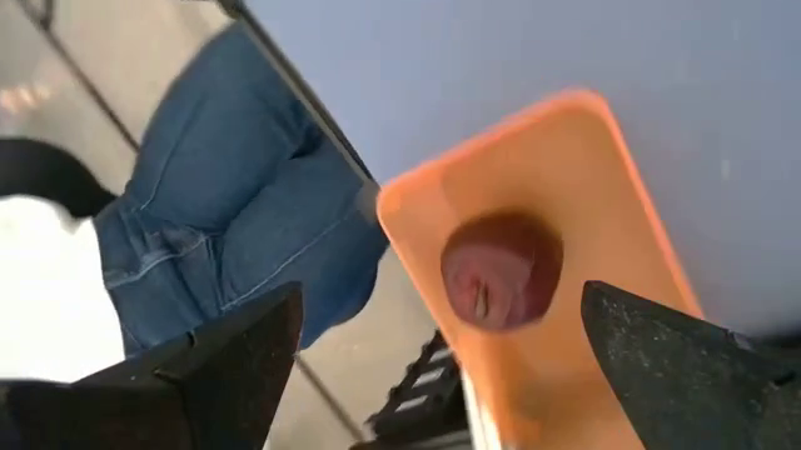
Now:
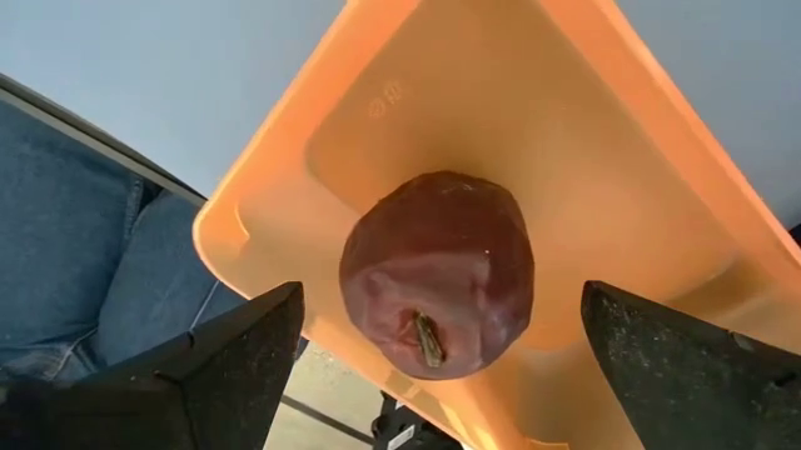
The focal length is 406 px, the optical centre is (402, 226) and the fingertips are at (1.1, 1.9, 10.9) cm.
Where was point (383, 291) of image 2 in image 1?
[469, 264]
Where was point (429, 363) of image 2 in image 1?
[477, 313]
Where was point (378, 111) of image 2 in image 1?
[499, 165]
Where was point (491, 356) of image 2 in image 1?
[512, 322]
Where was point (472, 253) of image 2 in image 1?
[525, 260]
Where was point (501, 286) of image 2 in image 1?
[533, 285]
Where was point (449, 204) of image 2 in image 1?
[521, 228]
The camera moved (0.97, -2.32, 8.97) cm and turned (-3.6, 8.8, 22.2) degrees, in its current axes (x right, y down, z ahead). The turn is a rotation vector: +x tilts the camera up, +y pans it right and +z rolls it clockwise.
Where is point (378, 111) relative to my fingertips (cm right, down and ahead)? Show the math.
Match in image 1: (499, 165)
Lens distortion: small
Corrected for the turn = (499, 165) rotated by (3.6, -8.8, -22.2) degrees = (403, 120)
Shift in x = 403 − 378 = 25 px
Pixels from centre = 403 − 402 = 1 px
Depth = (focal length × move right − pixels from centre × move ahead) / shift = (406 × 0.97 − 1 × 8.97) / 25 = (393.82 − 8.97) / 25 = 384.85 / 25 = 15.4 cm
Right of the camera = (x − centre x) × depth / focal length = (378 − 402) × 15.4 / 406 = -0.9 cm
Down from the camera = (y − centre y) × depth / focal length = (111 − 226) × 15.4 / 406 = -4.4 cm
From the fingertips = (right, down, depth) − fingertips = (-0.9, -4.4, 15.4) − (1.1, 1.9, 10.9) = (-2.0, -6.3, 4.5) cm
Would closing now pinch that exact spot? no
